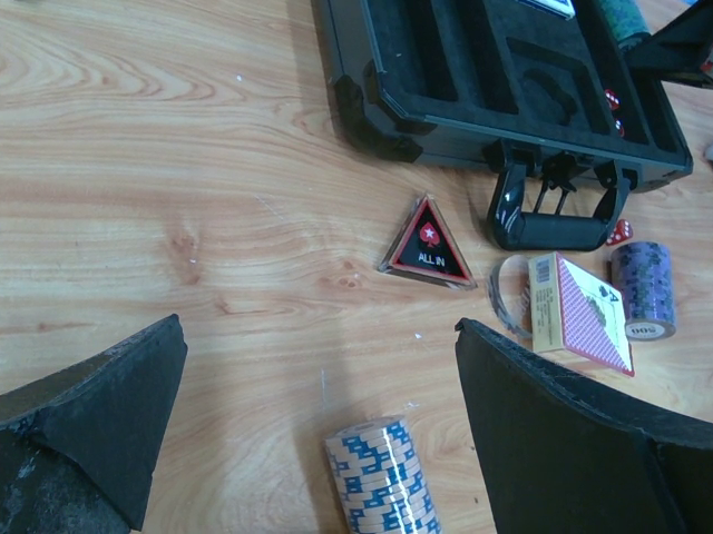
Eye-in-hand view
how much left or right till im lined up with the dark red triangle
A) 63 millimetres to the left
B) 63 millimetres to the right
B) 63 millimetres to the right
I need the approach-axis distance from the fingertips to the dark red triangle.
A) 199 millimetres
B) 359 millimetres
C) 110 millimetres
C) 110 millimetres
